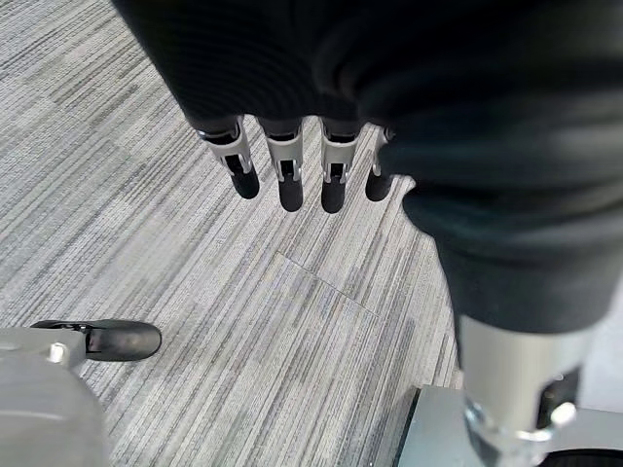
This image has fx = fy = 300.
Find the distance between the spot at (579, 349) and the camera. Give it in mm. Use a full sentence.
The distance between the lens and the spot at (579, 349) is 67 millimeters.
The spot at (323, 218) — depth (mm)? Use a full sentence.
The camera depth at the spot at (323, 218) is 706 millimeters.
The spot at (178, 73) is how far from the camera (mm)? Use a full sentence.
The photo places the spot at (178, 73) at a depth of 71 millimeters.
What depth does the camera see the spot at (91, 204) at (mm)? Use a full sentence.
The distance from the camera to the spot at (91, 204) is 521 millimeters.
Which sits further from the lens, the spot at (381, 233) or the spot at (245, 74)? Use a full sentence.
Ranking the spot at (245, 74) and the spot at (381, 233) by depth, the farther comes out as the spot at (381, 233).
